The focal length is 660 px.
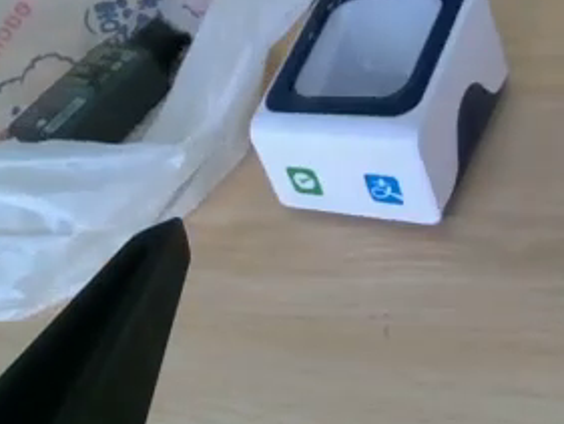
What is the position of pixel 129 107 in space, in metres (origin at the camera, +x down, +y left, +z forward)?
(-0.068, 0.099, 0.466)

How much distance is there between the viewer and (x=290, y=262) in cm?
32.4

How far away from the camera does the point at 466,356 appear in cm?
24.7

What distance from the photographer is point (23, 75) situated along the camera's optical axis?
0.558 metres

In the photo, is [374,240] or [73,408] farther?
[374,240]

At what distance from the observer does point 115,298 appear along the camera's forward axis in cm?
10.2

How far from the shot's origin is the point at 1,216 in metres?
0.336

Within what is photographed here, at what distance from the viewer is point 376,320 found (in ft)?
0.912

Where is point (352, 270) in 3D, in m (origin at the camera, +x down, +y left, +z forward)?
(0.027, -0.033, 0.302)

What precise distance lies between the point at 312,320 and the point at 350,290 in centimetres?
2.2

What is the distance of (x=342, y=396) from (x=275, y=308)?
0.202 ft

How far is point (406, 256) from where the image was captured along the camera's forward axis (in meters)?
0.293

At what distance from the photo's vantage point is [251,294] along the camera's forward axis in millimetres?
321

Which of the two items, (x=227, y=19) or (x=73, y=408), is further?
(x=227, y=19)

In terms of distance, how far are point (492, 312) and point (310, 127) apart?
0.371ft

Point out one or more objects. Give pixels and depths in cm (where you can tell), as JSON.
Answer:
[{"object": "white scanner box", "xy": [382, 95]}, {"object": "dark bottle", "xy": [101, 81], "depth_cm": 45.9}, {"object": "white plastic shopping bag", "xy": [11, 125]}]

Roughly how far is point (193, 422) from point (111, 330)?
208mm

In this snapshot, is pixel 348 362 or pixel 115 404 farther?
pixel 348 362
